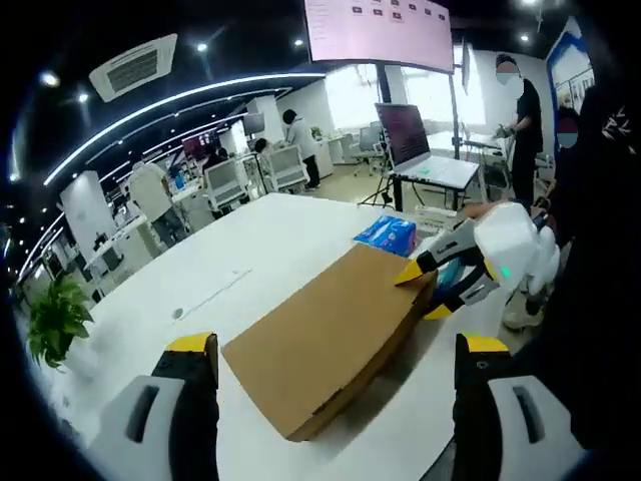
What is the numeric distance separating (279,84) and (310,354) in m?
6.245

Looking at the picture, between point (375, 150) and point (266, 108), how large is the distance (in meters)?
3.517

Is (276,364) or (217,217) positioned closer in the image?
(276,364)

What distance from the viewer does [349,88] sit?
4074 millimetres

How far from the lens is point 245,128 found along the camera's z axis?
282.4 cm

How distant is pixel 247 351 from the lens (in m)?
0.227

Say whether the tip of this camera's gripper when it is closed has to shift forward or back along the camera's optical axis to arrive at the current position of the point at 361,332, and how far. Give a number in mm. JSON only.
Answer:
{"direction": "forward", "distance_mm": 108}

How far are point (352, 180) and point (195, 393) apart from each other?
12.319ft

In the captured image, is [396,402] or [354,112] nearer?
[396,402]

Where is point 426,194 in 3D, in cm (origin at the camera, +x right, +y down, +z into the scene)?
(125.3, -65.9, 259.5)

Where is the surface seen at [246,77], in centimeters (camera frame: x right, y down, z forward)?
(-180.3, -348.7, 313.6)

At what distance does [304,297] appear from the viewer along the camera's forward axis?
29.6 cm

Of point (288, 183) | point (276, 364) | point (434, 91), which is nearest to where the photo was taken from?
point (276, 364)

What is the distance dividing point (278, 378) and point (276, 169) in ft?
8.898

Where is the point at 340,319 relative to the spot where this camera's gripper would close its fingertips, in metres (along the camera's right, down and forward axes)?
(0.012, 0.043, 0.128)

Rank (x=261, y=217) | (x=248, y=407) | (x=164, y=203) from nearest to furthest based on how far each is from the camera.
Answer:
1. (x=248, y=407)
2. (x=261, y=217)
3. (x=164, y=203)

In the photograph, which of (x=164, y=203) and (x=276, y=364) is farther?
(x=164, y=203)

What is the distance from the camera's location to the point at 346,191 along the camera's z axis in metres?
3.186

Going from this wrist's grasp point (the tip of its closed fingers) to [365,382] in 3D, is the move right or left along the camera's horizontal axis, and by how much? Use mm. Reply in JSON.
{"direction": "right", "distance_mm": 43}

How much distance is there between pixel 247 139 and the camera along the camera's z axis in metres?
3.086

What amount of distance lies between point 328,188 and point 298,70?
3.342m

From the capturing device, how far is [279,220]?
79.4 centimetres

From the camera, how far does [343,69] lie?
3.867 meters

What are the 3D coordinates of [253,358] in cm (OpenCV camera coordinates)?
(-9.6, 13.9, 21.7)

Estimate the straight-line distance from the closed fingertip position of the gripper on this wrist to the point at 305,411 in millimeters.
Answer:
120

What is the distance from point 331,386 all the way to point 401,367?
136 mm

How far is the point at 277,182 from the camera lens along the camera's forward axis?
263.4cm
